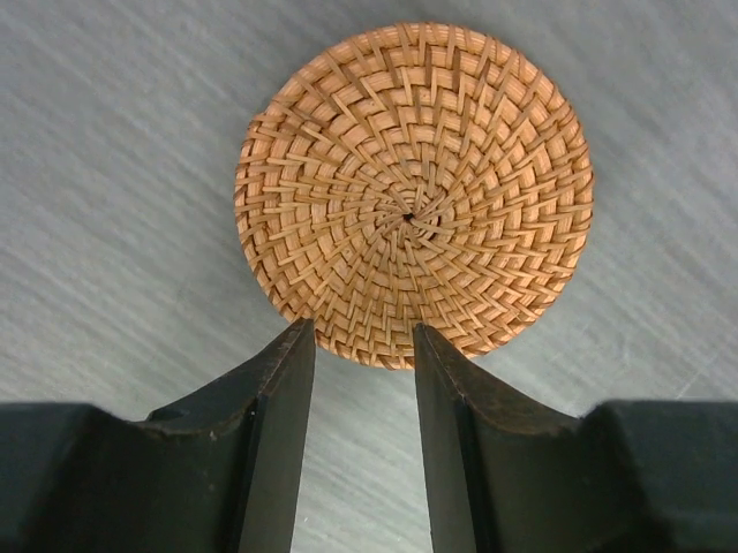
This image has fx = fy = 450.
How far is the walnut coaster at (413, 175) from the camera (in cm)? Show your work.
True size ≈ 10.1 cm
Edge pixels: (291, 320), (540, 72)
Apparent size = √((540 - 291)² + (320 - 72)²) = 351 px
Distance from the camera = focal length · true size / apparent size = 450 · 10.1 / 351 = 12.9 cm
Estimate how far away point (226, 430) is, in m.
0.059
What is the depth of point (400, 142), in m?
0.125
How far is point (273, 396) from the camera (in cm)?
8.6
